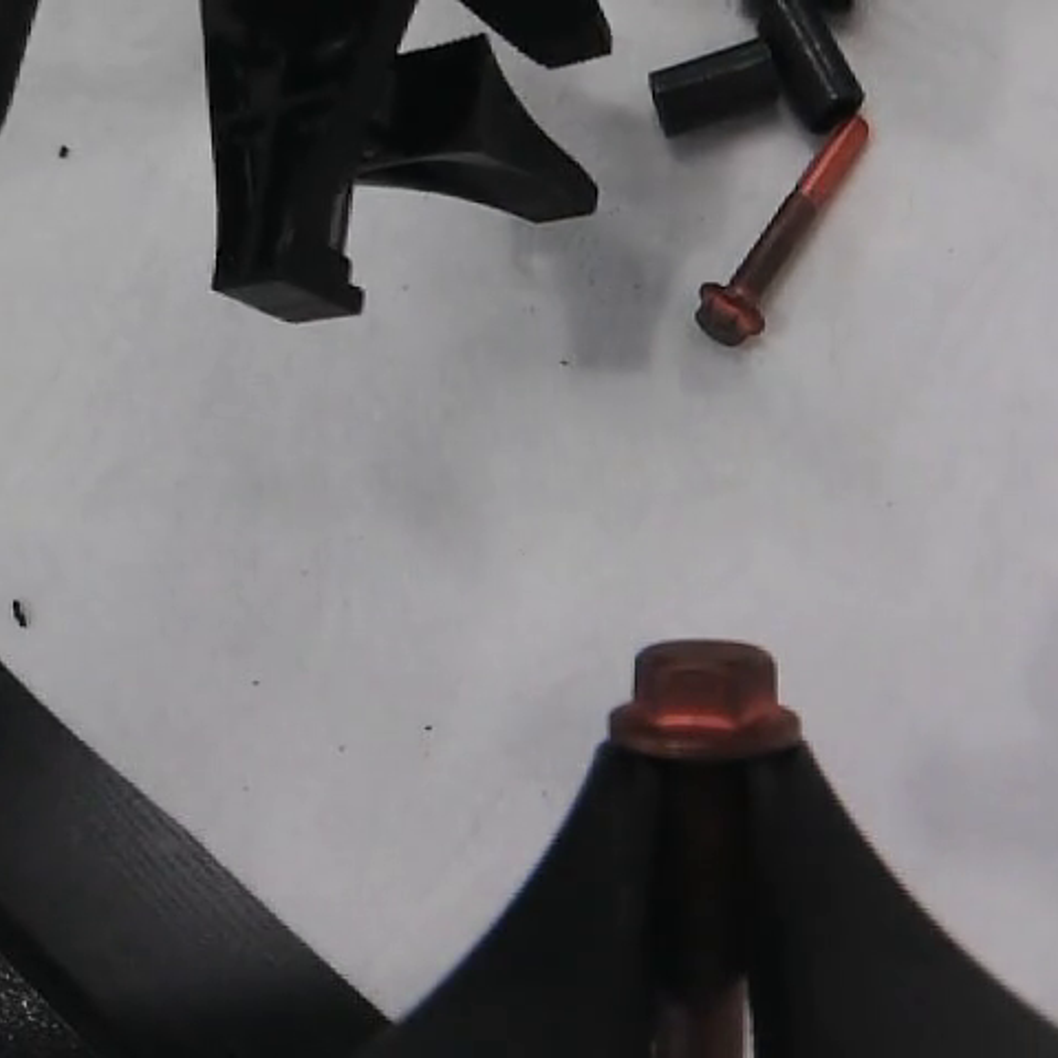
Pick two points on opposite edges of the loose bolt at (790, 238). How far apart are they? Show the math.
True size ≈ 7.0 cm
Opposite edges: (709, 336), (860, 155)
Apparent size = sqrt((860 - 709)^2 + (336 - 155)^2) = 236 px
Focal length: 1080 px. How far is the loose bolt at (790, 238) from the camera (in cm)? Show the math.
Distance = focal length * true size / apparent size = 1080 * 7.0 / 236 = 32.0 cm
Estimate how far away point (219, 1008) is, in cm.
28.3
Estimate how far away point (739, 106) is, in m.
0.31
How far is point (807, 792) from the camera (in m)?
0.10
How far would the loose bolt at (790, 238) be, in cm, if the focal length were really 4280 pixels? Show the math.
Distance = focal length * true size / apparent size = 4280 * 7.0 / 236 = 126.9 cm
